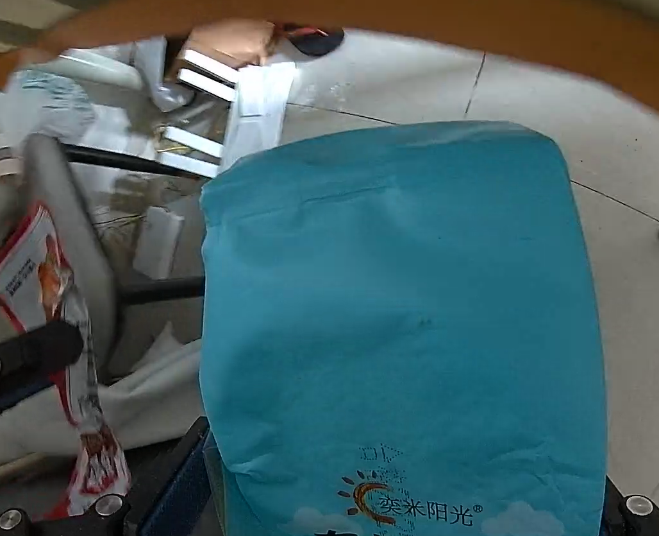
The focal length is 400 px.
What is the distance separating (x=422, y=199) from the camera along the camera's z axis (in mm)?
75

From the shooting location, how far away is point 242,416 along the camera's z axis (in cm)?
8.5

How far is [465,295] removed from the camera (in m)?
0.070

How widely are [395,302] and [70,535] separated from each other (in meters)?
0.085

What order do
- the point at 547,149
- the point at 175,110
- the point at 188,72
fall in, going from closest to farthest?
the point at 547,149
the point at 188,72
the point at 175,110

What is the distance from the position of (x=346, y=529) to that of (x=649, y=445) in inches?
26.57

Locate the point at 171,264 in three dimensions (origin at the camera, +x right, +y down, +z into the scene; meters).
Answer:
(-0.383, -0.015, 0.901)

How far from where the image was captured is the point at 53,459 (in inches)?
16.17

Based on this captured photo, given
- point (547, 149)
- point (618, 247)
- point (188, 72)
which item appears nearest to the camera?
point (547, 149)

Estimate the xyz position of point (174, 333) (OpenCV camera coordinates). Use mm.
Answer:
(-374, 147, 884)

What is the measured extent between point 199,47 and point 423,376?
0.815 m

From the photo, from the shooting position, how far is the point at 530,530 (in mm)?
60

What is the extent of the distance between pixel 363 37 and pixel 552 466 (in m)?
0.798

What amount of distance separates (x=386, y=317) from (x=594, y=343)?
4.1cm

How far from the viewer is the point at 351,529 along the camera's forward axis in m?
0.076

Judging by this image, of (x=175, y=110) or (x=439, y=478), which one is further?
(x=175, y=110)

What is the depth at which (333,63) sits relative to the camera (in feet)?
2.340

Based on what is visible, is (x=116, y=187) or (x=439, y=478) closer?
(x=439, y=478)

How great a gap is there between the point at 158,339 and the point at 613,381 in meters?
0.845

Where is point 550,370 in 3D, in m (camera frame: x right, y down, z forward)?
(0.040, 0.018, 0.062)

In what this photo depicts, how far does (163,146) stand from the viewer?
684 millimetres

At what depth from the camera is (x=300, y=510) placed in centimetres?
8.1

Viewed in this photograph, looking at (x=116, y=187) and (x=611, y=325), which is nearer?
(x=611, y=325)
